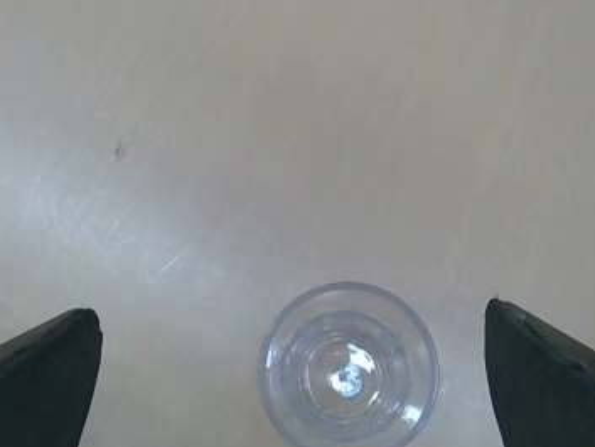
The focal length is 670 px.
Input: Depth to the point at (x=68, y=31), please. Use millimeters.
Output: 348
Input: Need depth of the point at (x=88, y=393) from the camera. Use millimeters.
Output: 142
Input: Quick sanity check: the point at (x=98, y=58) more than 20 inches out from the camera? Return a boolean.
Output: false
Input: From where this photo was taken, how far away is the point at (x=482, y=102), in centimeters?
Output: 32.8
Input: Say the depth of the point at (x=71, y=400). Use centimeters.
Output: 13.2
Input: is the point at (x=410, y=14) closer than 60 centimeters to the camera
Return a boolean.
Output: true
